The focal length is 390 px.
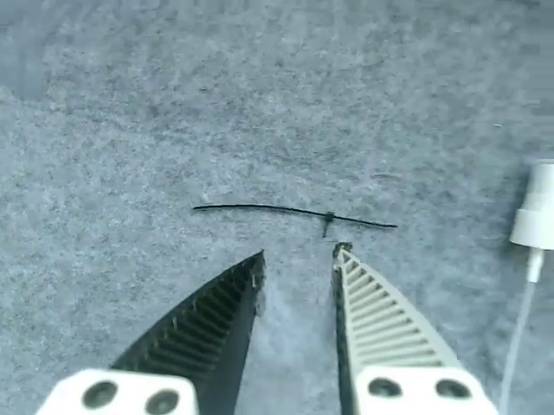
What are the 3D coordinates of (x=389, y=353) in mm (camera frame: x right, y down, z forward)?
(26, 34, 92)

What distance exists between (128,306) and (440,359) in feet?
0.640

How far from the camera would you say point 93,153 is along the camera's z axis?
0.226 metres

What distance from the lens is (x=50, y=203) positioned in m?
0.234

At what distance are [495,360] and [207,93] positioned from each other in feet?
0.680

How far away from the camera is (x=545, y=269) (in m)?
0.195

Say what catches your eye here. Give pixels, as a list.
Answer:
- black zip tie (329,217)

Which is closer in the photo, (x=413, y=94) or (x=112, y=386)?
(x=112, y=386)

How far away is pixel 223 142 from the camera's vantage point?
214 millimetres

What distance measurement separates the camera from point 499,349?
0.668ft

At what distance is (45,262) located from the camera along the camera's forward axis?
9.44 inches

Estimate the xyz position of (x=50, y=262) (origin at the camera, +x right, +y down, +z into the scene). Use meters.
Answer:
(-0.137, 0.034, 0.239)

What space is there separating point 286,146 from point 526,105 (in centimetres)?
11.7

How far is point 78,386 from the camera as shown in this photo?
0.241ft

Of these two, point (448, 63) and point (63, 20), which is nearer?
point (448, 63)

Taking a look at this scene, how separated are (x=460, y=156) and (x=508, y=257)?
57mm

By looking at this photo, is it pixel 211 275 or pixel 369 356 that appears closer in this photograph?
pixel 369 356

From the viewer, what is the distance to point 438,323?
20.7 centimetres
